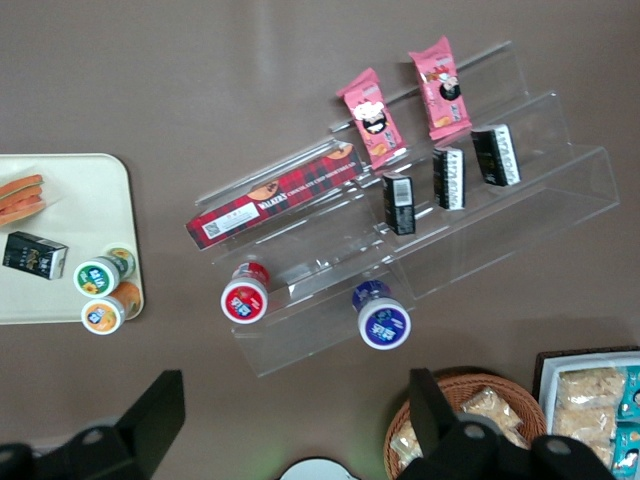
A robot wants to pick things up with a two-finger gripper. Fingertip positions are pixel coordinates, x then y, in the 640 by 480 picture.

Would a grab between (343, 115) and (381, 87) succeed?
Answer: Yes

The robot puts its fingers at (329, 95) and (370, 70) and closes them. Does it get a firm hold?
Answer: No

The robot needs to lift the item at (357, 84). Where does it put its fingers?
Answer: [[337, 119], [391, 103]]

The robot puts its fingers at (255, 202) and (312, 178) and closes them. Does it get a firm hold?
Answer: No

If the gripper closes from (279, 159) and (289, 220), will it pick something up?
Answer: Yes

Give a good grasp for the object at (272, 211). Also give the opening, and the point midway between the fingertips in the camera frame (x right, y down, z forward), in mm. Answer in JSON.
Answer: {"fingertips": [[264, 173], [286, 217]], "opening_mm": 66, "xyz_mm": [-66, -61, 518]}

